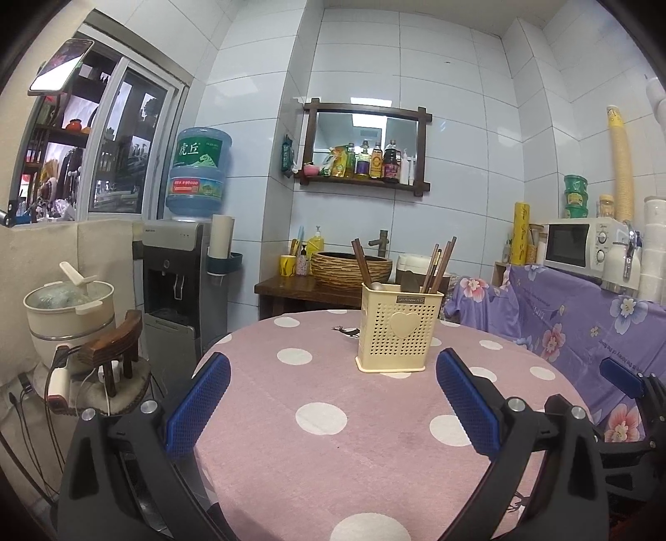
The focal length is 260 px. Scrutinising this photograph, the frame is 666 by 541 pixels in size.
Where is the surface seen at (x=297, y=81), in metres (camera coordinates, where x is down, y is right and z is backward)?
(-1.107, -0.203, -1.102)

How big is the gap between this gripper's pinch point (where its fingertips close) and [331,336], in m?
0.478

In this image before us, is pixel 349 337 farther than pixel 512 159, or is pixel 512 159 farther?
pixel 512 159

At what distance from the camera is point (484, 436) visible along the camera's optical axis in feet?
0.202

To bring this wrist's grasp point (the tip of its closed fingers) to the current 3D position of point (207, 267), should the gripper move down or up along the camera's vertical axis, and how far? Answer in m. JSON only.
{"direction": "up", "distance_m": 0.078}

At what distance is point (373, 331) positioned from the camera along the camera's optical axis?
1.393 feet

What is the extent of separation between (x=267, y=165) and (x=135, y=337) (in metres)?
0.895

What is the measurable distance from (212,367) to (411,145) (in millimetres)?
1561

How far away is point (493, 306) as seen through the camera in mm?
918

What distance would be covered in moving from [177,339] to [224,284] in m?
0.342

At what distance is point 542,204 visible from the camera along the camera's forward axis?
1054 millimetres

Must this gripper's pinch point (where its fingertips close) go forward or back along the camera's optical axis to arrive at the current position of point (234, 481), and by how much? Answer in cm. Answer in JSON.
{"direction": "forward", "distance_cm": 4.6}

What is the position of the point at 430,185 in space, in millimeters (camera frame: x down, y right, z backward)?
(-528, 549, -1305)

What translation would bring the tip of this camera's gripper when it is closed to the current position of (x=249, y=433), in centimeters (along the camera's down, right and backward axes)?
(15.0, -10.1, -12.3)

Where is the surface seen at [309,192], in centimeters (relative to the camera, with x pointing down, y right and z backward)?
(-50.2, -13.9, -142.6)

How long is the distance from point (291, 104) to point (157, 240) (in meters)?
0.948

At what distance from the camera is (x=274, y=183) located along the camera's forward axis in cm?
112.3

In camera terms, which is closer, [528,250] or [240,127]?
[240,127]

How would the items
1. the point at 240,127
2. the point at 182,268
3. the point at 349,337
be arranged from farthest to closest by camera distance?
the point at 240,127 > the point at 182,268 > the point at 349,337

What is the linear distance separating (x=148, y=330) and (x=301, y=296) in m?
0.730

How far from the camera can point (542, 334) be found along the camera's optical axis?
0.769m

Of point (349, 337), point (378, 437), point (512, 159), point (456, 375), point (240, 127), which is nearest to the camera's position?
point (456, 375)

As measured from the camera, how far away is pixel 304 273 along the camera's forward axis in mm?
1354

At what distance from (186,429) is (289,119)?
139.7cm

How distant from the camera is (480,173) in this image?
1.275 meters

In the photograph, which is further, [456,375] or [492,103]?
[492,103]

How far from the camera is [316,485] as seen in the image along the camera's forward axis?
0.190m
